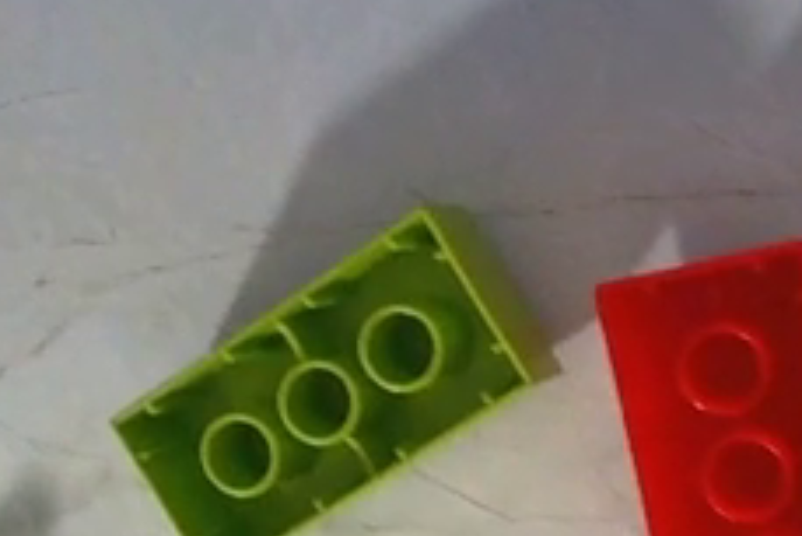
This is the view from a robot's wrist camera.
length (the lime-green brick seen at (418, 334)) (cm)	6.6
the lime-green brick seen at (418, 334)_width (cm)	3.0
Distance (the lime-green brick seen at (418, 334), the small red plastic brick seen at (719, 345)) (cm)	4.8
